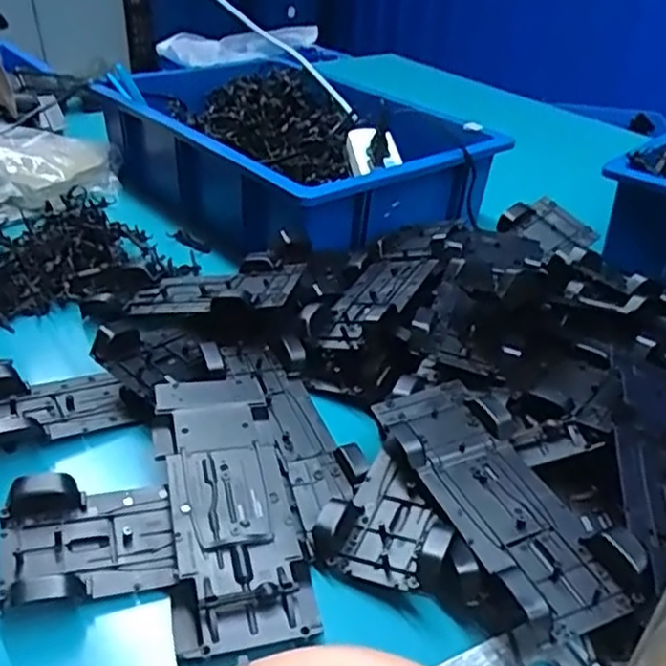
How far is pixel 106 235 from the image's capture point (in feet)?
2.200

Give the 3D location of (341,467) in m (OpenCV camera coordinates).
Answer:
(0.006, 0.092, 0.474)

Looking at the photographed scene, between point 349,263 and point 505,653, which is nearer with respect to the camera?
point 505,653

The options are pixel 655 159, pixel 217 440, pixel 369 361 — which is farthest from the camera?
pixel 655 159

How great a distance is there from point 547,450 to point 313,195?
0.317 meters

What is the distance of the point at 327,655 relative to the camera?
0.264 m

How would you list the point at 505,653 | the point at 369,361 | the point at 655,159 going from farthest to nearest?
the point at 655,159, the point at 369,361, the point at 505,653

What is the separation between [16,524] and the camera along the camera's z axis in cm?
39.9

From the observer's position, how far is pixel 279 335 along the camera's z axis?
1.892 feet

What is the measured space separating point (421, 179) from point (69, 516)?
0.480m

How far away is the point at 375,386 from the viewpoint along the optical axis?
531 mm

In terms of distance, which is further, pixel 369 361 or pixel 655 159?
pixel 655 159

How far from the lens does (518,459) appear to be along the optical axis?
443mm

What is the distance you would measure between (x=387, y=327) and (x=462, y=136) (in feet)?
1.217

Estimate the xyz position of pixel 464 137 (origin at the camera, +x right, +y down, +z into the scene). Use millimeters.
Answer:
(153, -227, 820)

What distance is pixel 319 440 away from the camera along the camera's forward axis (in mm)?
508

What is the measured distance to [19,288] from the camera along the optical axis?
0.632 meters

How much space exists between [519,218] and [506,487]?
32.1 cm

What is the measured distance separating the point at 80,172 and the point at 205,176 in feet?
0.578

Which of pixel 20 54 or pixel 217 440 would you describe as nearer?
pixel 217 440

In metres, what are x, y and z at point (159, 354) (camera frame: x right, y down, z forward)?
(-0.138, 0.017, 0.555)

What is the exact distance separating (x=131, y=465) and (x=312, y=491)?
0.149 meters

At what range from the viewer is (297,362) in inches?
21.93
